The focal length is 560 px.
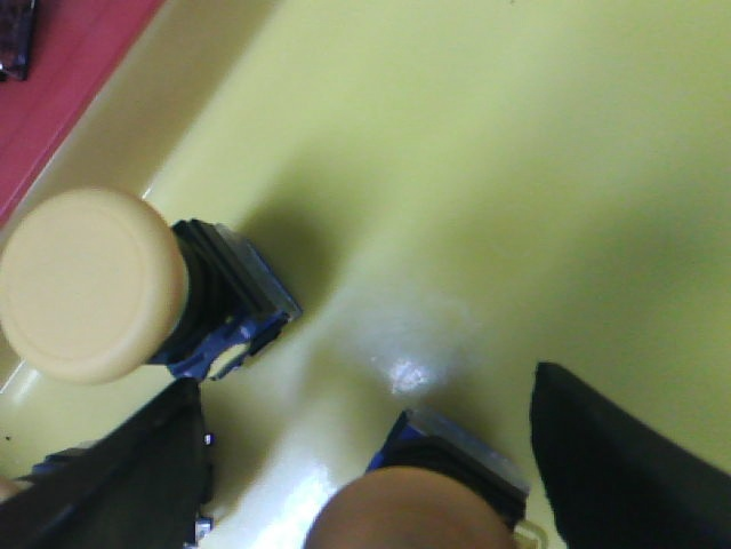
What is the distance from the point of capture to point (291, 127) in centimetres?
18.6

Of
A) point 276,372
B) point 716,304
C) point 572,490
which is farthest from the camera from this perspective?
point 276,372

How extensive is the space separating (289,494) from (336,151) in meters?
0.11

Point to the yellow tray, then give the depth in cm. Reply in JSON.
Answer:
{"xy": [491, 150], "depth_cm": 17.2}

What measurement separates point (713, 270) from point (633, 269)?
2.0 centimetres

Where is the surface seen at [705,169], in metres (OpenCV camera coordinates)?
(0.095, -0.025, 0.158)

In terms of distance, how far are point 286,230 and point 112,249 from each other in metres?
0.08

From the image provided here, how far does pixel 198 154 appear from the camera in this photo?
0.19 meters

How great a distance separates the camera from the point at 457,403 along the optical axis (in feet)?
0.54

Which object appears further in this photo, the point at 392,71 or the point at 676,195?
the point at 392,71

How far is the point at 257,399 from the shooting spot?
179 mm

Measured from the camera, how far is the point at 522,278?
0.17 m

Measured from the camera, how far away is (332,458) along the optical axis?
0.17 meters

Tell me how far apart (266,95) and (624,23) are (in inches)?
4.41

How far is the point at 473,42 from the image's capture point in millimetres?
176

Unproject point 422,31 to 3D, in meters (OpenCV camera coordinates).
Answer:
(0.019, -0.073, 0.180)

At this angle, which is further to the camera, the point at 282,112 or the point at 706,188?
the point at 282,112

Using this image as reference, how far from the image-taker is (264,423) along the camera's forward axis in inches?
6.98
